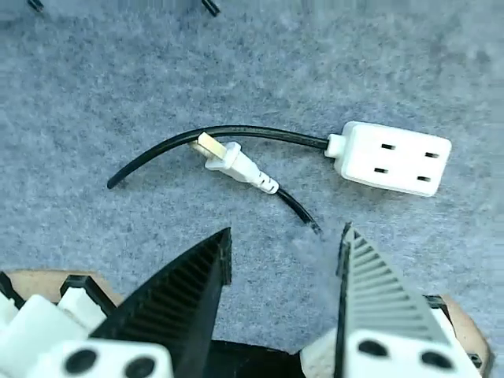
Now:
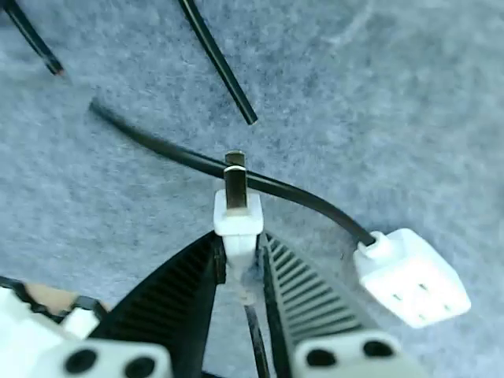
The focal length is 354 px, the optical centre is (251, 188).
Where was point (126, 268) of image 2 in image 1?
[117, 220]
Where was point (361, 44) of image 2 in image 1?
out of view
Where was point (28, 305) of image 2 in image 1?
[12, 301]
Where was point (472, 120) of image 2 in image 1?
out of view
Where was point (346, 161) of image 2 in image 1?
[303, 43]
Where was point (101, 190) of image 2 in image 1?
[83, 133]
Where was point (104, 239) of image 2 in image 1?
[91, 191]
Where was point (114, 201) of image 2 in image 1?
[98, 143]
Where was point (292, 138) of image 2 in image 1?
[253, 32]
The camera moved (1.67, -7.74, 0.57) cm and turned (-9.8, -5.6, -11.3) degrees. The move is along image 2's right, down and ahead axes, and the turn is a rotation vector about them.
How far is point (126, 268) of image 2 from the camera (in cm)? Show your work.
Same point in image 1: (117, 220)
Lens distortion: small
With the camera's turn undone = (117, 220) rotated by (9.8, 5.6, 11.3) degrees = (157, 137)
Disparity in y = 137 - 268 = -131 px
Pixels from centre = 137 - 188 = -51 px
Depth = (focal length * move down - pixels from centre * move ahead) / disparity = (354 * (-7.74) - (-51) * 0.57) / (-131) = (-2739.96 - (-29.07)) / (-131) = -2710.89 / (-131) = 20.7 cm
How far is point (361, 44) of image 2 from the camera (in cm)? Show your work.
Same point in image 1: out of view, so can't triangulate
Depth by eye: about 12.2 cm
